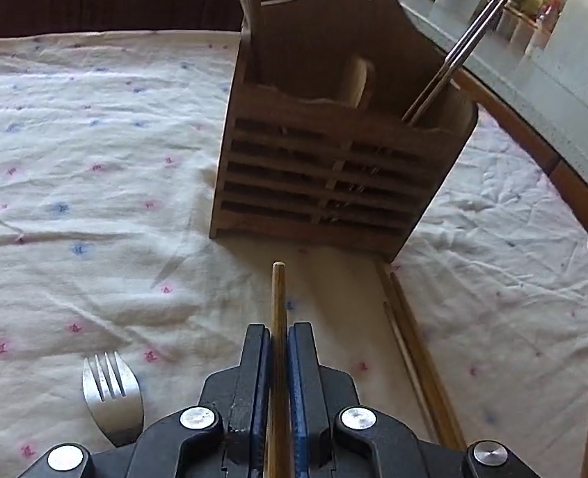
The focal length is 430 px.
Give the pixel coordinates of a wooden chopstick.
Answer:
(277, 298)

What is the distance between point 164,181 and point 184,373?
0.16 meters

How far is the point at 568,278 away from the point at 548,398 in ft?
0.52

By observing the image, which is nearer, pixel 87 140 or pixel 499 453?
pixel 499 453

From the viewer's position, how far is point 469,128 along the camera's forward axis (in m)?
0.24

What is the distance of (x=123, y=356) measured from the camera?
213 millimetres

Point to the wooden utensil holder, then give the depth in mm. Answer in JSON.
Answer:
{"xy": [343, 159], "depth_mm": 252}

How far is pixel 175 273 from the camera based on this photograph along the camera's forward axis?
261mm

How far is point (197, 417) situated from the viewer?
0.251 feet

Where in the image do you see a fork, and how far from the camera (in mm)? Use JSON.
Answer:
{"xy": [111, 393], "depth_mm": 186}

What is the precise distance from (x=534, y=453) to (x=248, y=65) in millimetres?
307

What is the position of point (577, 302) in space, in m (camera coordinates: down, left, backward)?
(0.063, -0.279, -0.352)

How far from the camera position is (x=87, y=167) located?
0.995 feet

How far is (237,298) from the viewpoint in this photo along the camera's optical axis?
0.26 meters

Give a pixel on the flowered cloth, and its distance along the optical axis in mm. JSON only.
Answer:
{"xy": [15, 202], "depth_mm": 259}

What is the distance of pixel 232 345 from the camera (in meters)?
0.24

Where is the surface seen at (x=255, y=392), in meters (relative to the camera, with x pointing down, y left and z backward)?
(0.033, 0.008, -0.087)

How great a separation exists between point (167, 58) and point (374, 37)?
280 millimetres

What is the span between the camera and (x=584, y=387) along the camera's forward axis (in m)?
0.28

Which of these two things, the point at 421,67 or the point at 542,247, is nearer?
the point at 421,67

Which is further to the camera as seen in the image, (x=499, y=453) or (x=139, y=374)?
(x=139, y=374)
